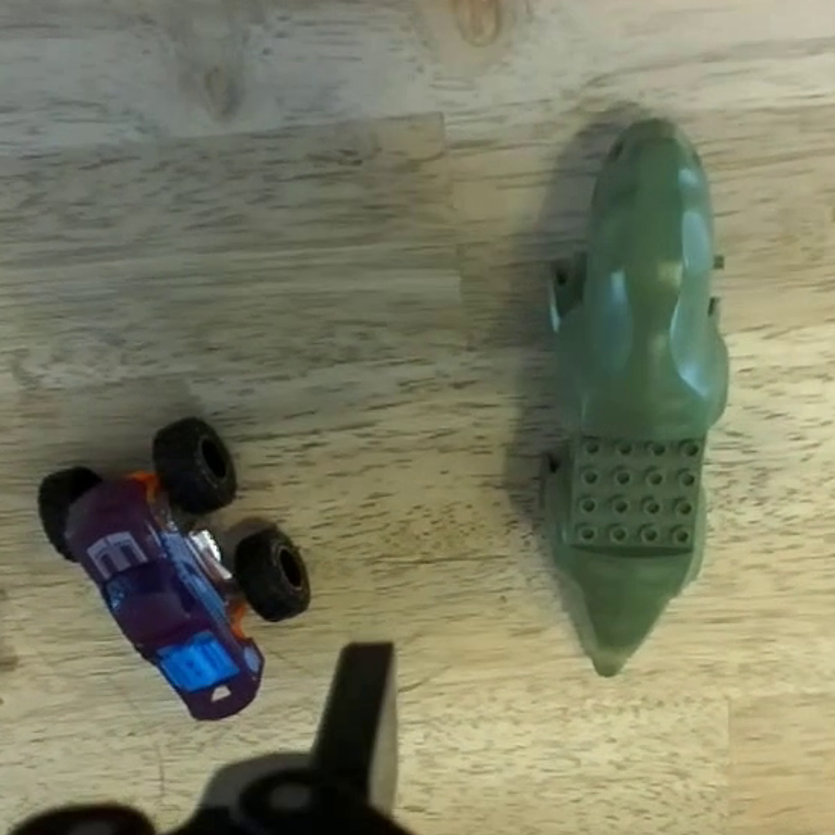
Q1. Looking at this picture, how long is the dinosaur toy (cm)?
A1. 14.2 cm

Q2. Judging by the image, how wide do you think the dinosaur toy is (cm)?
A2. 4.0 cm

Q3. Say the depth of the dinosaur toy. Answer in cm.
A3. 25.4 cm

